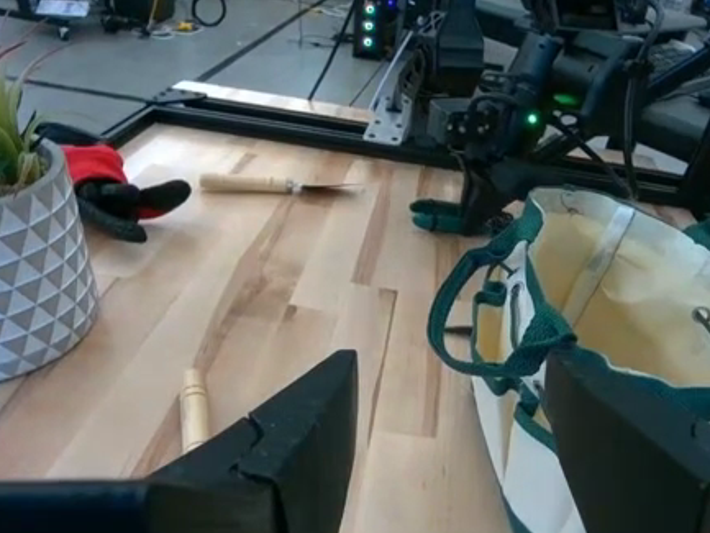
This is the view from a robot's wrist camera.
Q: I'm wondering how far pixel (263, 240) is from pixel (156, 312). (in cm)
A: 13.3 cm
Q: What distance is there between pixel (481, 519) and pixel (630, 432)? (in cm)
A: 26.5 cm
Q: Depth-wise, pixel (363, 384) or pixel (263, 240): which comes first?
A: pixel (363, 384)
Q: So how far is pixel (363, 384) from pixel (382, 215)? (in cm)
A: 24.8 cm
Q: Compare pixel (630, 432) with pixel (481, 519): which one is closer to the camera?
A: pixel (630, 432)
